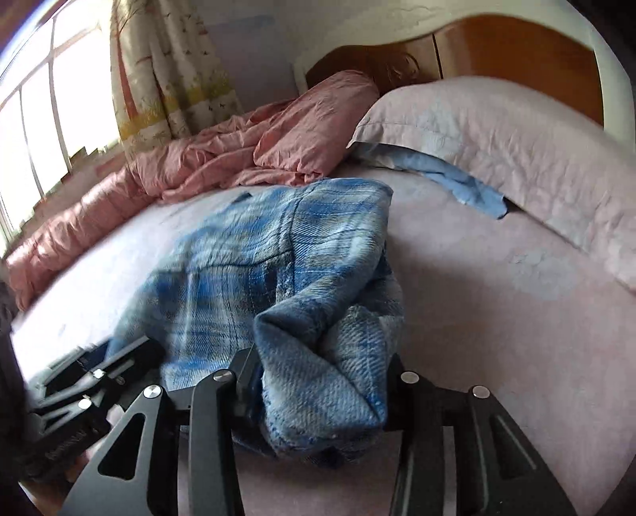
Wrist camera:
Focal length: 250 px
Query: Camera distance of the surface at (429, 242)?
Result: 22.2 cm from the camera.
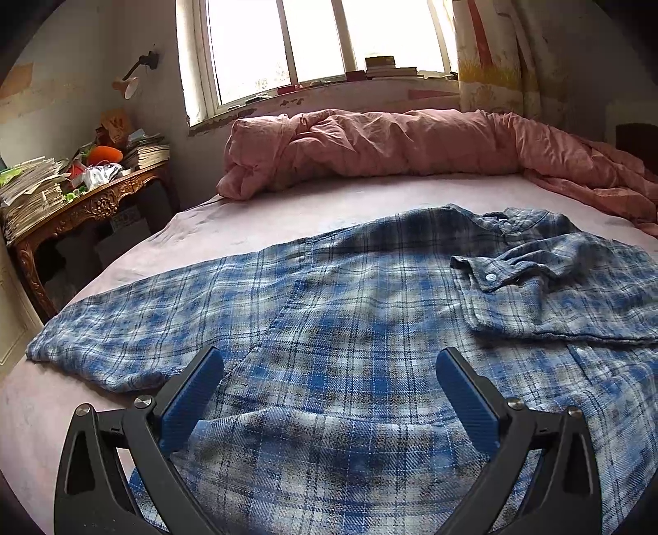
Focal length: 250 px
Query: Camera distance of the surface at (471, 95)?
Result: 62.9 cm from the camera.
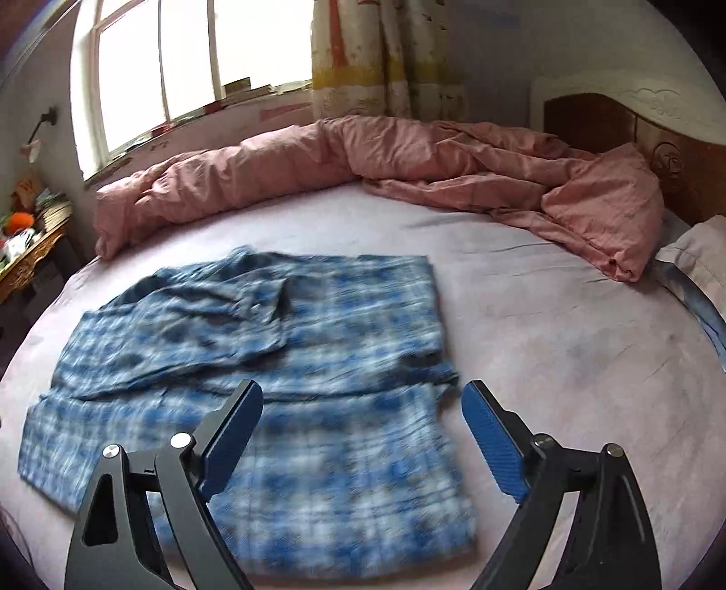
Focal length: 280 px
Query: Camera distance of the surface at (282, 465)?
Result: 17.9 cm from the camera.
